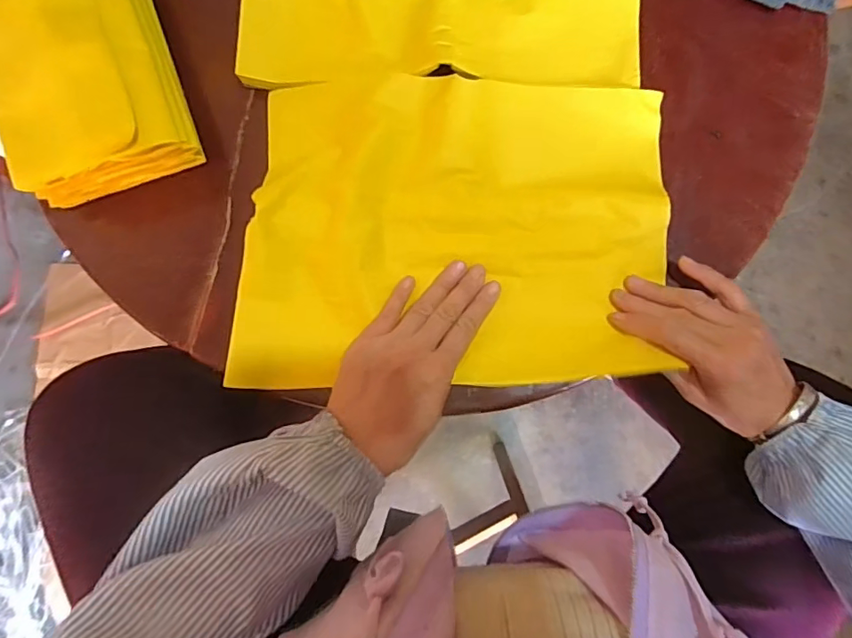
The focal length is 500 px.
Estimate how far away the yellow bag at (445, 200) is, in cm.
41.5
